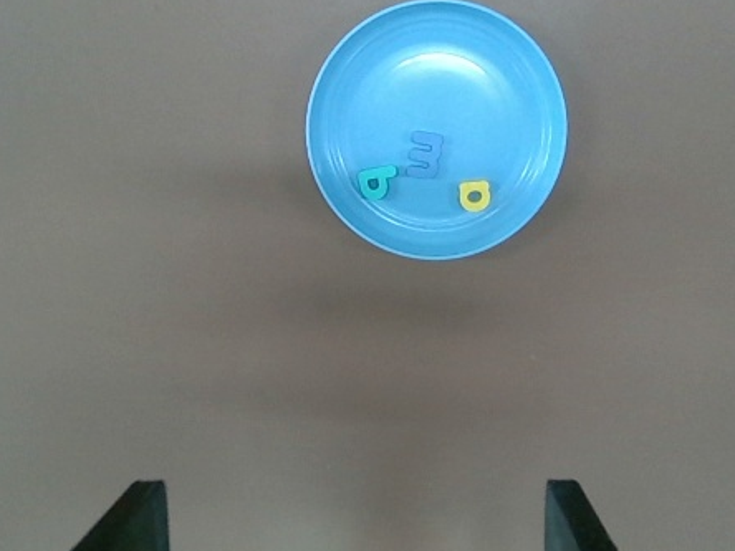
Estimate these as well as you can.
Measured from the camera, pixel <293, 121> is 50.8 cm away.
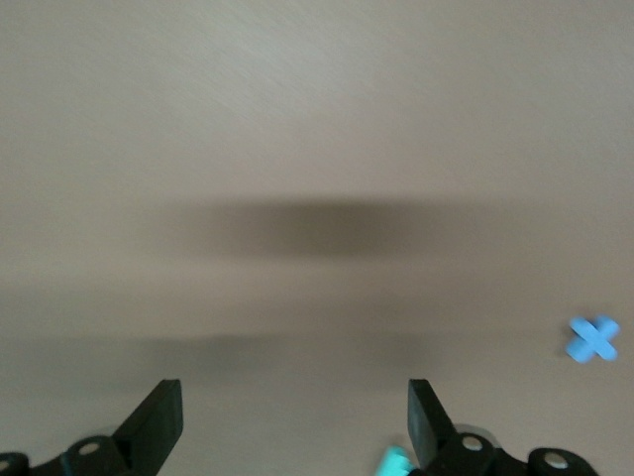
Measured from the camera, pixel <531, 48> is 18.2 cm away.
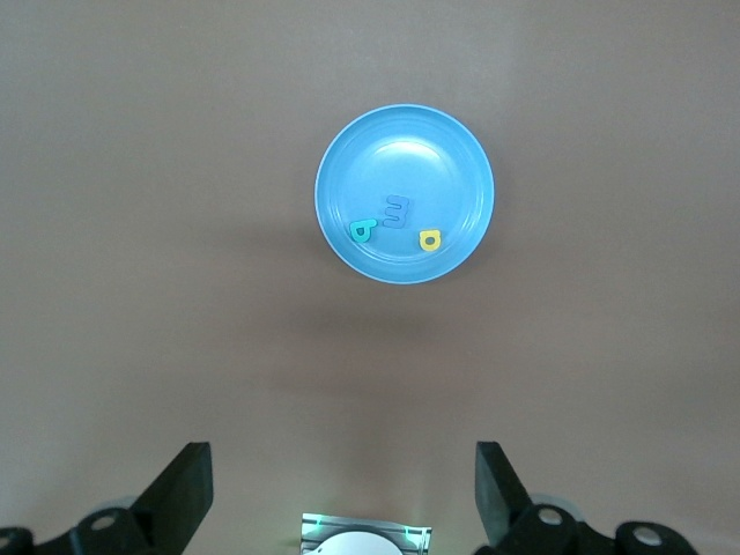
Measured from the camera, pixel <407, 220> is 52.1 cm away.
